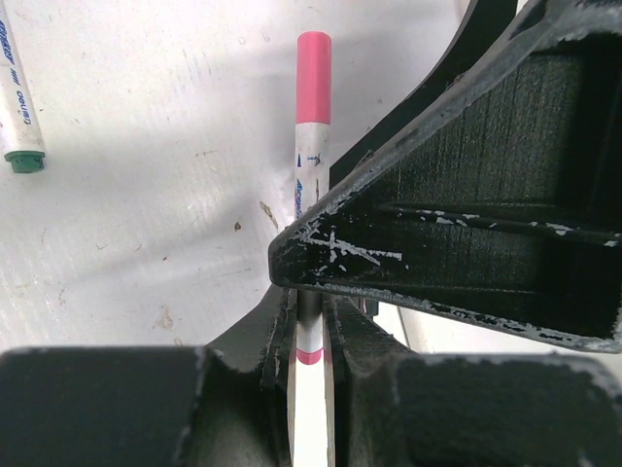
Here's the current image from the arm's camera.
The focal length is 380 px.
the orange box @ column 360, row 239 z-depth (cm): can't see any orange box
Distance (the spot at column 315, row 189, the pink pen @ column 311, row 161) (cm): 1.0
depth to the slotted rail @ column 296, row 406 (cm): not found
